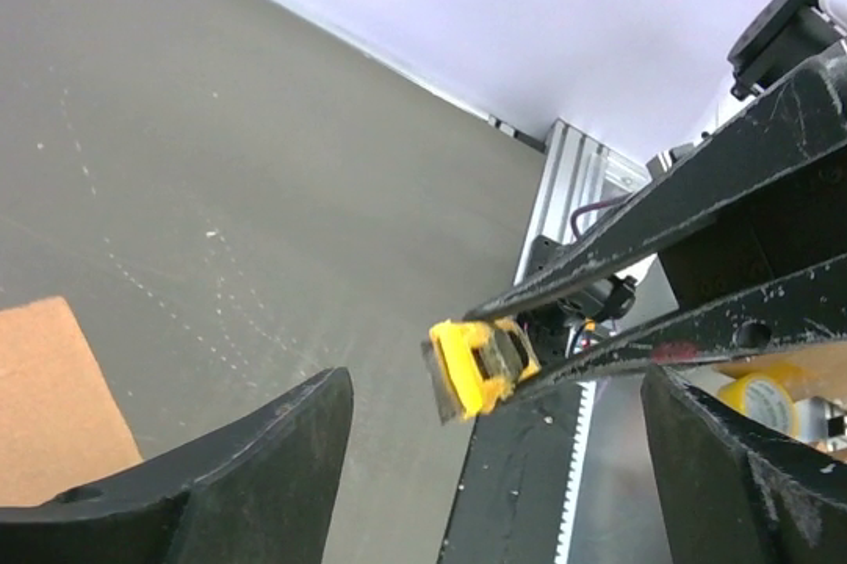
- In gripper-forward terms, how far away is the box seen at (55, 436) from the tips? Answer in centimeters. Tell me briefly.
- Looks like 3.6 centimeters.
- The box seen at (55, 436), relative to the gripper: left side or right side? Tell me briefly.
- Left, as far as I can tell.
